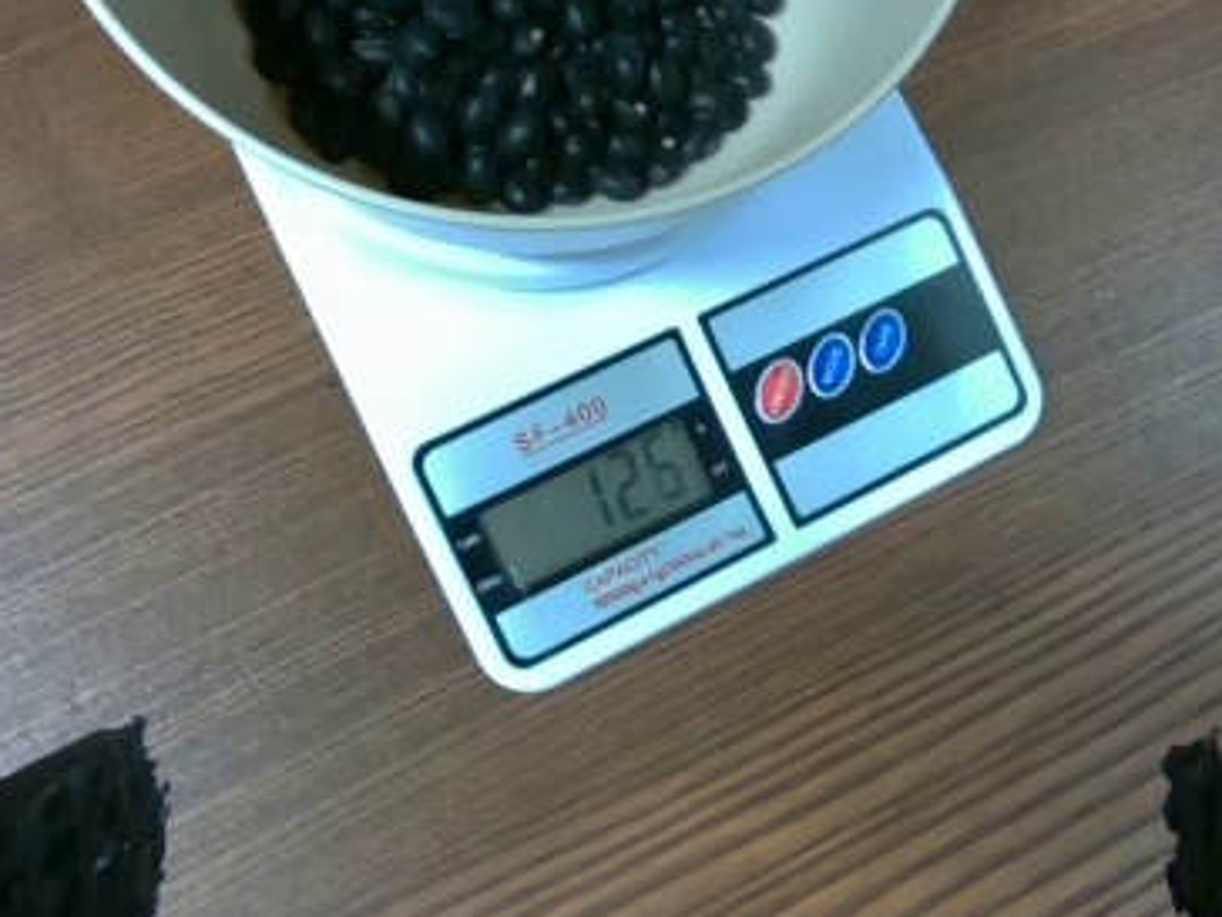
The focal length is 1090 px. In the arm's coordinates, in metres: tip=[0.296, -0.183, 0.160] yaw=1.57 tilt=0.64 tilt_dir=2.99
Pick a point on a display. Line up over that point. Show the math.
Display: at (639, 482)
Spot straight below the gripper: (606, 673)
Offset right in the picture ≈ 0.006 m
Offset up in the picture ≈ 0.046 m
Picture right, in the arm's axes = (cos(yaw), sin(yaw)) = (cos(1.57), sin(1.57)) = (0.001, 1.000)
Picture up, in the arm's axes = (-sin(yaw), cos(yaw)) = (-1.000, 0.001)
Move = offset right × picture right + offset up × picture up = 0.006 × (0.001, 1.000) + 0.046 × (-1.000, 0.001) = (-0.046, 0.006) m
New position = tip + move = (0.296, -0.183) + (-0.046, 0.006) = (0.250, -0.177) m
Distance to move = √((-0.046)² + 0.006²) = 0.046 m
Lined up before the move (within 0.02 m)? 0.046 ≥ 0.02, so no
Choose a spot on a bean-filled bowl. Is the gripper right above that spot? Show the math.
Bean-filled bowl: at (528, 18)
Spot straight below the gripper: (606, 673)
Offset right in the picture ≈ -0.022 m
Offset up in the picture ≈ 0.142 m
Picture right, in the arm's axes = (cos(yaw), sin(yaw)) = (cos(1.57), sin(1.57)) = (0.001, 1.000)
Picture up, in the arm's axes = (-sin(yaw), cos(yaw)) = (-1.000, 0.001)
Move = offset right × picture right + offset up × picture up = -0.022 × (0.001, 1.000) + 0.142 × (-1.000, 0.001) = (-0.142, -0.022) m
New position = tip + move = (0.296, -0.183) + (-0.142, -0.022) = (0.154, -0.205) m
Distance to move = √((-0.142)² + (-0.022)²) = 0.144 m
Lined up (within 0.02 m)? 0.144 ≥ 0.02, so no
